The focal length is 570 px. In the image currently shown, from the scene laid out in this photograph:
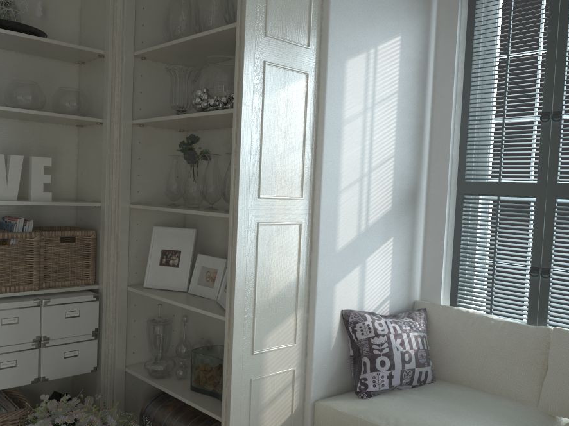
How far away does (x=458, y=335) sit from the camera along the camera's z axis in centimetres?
261

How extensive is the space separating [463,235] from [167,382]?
5.14ft

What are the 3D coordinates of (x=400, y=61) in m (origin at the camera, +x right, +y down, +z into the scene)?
(0.54, -0.71, 2.67)

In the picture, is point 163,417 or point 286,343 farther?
point 163,417

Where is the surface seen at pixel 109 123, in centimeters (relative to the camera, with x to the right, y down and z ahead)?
(-84, -43, 277)

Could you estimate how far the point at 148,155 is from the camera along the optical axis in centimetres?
289

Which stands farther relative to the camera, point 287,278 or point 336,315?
point 336,315

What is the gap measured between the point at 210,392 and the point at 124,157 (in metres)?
1.18

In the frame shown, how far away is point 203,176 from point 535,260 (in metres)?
1.52

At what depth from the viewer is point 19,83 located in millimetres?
2598

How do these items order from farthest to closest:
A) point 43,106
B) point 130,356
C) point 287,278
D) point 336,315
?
point 130,356, point 43,106, point 336,315, point 287,278

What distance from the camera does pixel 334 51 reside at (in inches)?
92.9

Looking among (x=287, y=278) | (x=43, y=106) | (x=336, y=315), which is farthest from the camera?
(x=43, y=106)

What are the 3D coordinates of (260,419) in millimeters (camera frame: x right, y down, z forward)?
(-96, 822, 2245)

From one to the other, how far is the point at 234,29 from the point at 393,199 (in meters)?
1.07

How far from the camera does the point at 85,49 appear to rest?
272 cm

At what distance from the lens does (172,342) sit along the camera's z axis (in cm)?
304

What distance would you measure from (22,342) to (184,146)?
1135 mm

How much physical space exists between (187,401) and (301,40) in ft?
5.18

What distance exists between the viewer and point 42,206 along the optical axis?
9.67 ft

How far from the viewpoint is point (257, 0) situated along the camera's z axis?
6.93 ft

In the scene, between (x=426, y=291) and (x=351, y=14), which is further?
(x=426, y=291)

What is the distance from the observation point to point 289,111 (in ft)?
7.40
